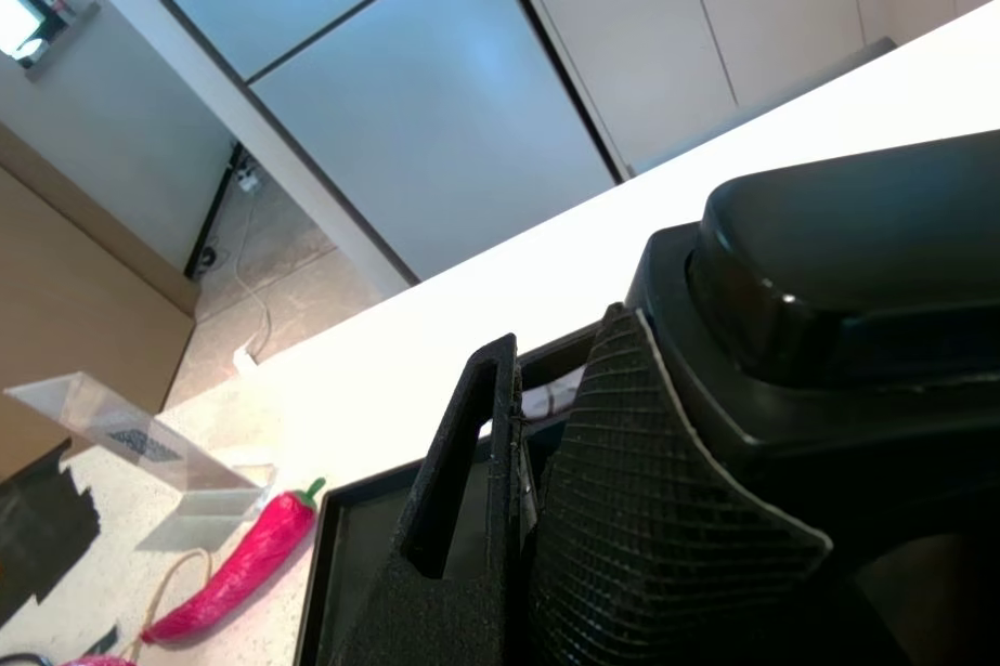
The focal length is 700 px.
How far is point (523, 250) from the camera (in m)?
0.57
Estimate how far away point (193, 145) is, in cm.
380.3
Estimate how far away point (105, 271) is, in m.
2.77
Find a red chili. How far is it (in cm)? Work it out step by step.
Pixel: (283, 523)
Opposite edges: (170, 641), (322, 484)
Apparent span = √((322 - 170)² + (641 - 484)²) = 219 px
Actual span ≈ 15.5 cm
Distance from the camera = focal length × actual span / apparent span = 700 × 15.5 / 219 = 49.5 cm
